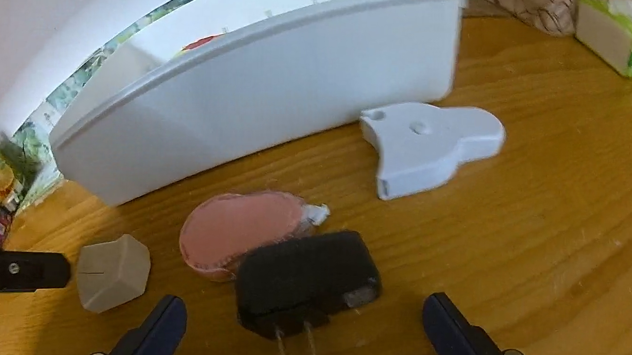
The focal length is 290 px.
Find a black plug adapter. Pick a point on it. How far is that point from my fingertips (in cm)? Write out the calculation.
Where the fingertips would meet: pixel (308, 293), depth ~ 12.9 cm
Black plug adapter: pixel (291, 285), depth ~ 11.0 cm
Ahead = object depth - fingertip depth = 11.0 - 12.9 = -1.9 cm
Right of the fingertips ~ -0.7 cm
Down from the fingertips ~ -0.9 cm
Total distance = sqrt(ahead**2 + right**2 + down**2) = sqrt((-1.9)**2 + (-0.7)**2 + (-0.9)**2) = 2.2 cm
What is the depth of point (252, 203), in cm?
15.1
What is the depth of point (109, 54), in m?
0.288
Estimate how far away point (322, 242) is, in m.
0.119
